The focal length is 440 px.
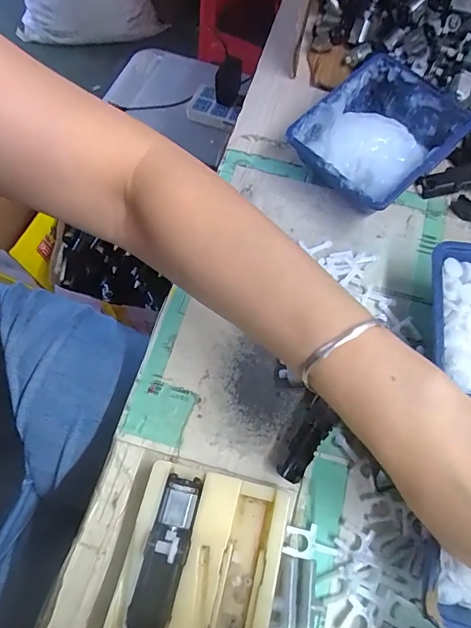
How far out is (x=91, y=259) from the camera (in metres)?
0.684

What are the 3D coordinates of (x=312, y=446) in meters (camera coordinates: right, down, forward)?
(0.052, 0.089, 0.290)

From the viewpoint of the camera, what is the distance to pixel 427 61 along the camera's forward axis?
1.415 ft

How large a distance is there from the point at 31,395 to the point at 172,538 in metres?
0.175

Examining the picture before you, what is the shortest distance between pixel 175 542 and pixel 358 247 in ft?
0.865

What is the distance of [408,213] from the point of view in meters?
0.391

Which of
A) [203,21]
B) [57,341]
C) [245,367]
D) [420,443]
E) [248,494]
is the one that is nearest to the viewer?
[420,443]

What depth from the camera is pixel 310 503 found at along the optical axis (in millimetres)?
286

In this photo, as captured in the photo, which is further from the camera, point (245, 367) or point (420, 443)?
point (245, 367)

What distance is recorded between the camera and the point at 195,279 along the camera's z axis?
0.248 meters

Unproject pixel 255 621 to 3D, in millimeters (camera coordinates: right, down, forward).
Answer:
(11, 174, 244)

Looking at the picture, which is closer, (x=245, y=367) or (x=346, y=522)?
(x=346, y=522)

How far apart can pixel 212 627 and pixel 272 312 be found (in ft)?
0.591

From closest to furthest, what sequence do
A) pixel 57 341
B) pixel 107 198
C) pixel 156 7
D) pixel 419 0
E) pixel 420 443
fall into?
pixel 420 443, pixel 107 198, pixel 57 341, pixel 419 0, pixel 156 7

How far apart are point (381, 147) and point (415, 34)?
0.447ft

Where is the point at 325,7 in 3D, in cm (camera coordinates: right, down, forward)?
(10.1, -34.1, 48.9)

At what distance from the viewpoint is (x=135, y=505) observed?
0.285 metres

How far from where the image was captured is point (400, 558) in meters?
0.269

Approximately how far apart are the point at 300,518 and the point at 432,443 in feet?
0.408

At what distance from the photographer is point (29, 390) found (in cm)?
35.9

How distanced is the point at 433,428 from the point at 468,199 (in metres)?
0.289

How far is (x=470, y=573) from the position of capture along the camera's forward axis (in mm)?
239

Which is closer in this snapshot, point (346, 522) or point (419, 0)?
point (346, 522)
